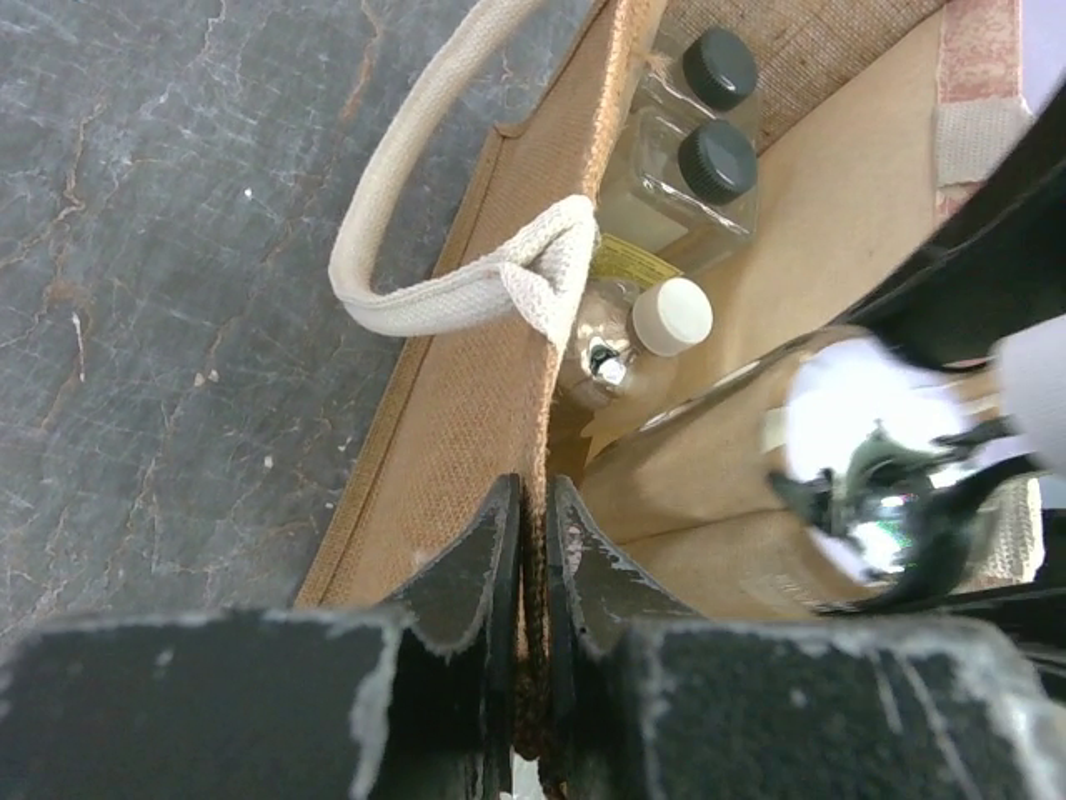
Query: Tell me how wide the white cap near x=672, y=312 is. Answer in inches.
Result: I'd put it at 1.3 inches.
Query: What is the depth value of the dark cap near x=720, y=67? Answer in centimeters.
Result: 29.2 centimeters, roughly.
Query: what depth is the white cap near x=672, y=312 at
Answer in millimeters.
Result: Roughly 265 millimeters from the viewpoint.
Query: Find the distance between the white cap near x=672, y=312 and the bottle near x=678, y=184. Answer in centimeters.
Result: Somewhere around 6.2 centimeters.
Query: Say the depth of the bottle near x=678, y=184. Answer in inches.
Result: That's 11.2 inches.
